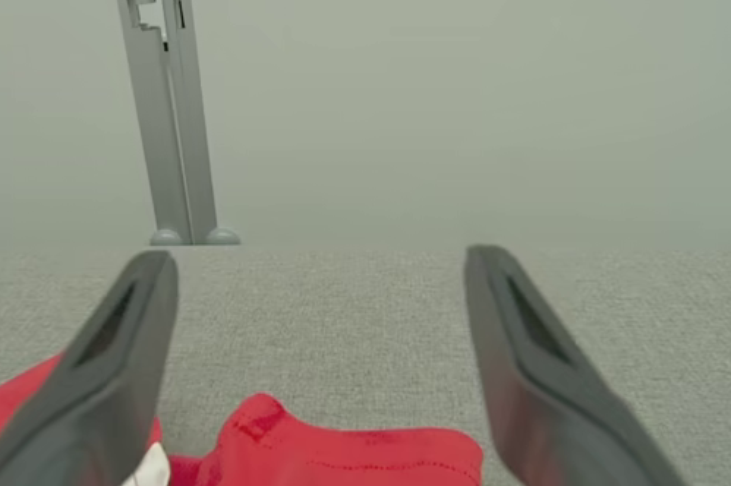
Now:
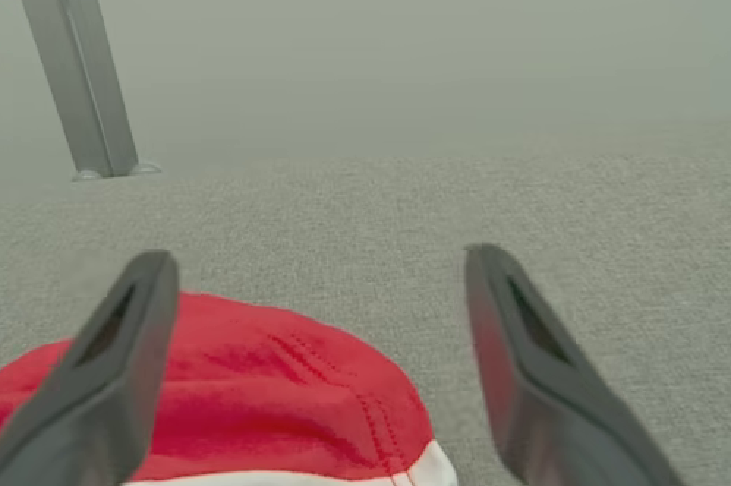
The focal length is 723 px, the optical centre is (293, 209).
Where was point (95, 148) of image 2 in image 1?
[176, 209]
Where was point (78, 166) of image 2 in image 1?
[159, 224]
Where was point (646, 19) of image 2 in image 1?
[728, 134]
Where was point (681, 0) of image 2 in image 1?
out of view
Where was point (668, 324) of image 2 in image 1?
out of view
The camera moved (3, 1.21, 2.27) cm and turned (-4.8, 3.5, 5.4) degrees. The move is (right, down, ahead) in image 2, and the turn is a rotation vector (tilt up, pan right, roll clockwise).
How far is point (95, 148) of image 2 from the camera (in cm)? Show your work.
In image 1: (176, 209)
Lens distortion: small
Corrected for the turn = (176, 209) rotated by (4.8, -3.5, -5.4) degrees = (127, 161)
Parallax in x = 127 − 95 = 32 px
Pixels from centre = 127 − 293 = -166 px
Depth = (focal length × move right − pixels from centre × move ahead) ÷ parallax = (723 × 3 − (-166) × 2.27) ÷ 32 = (2169 − (-376.82)) ÷ 32 = 2545.82 ÷ 32 = 79.6 cm
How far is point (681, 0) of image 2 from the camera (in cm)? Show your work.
In image 1: out of view, so can't triangulate
Estimated depth ≈ 69.8 cm
